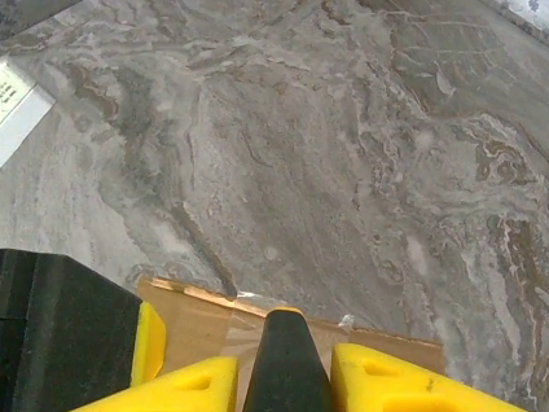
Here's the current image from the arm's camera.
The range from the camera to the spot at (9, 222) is 41.8 centimetres.
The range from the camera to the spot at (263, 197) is 42.3 centimetres.
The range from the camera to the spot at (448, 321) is 37.3 centimetres.
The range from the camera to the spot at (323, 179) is 43.0 centimetres.
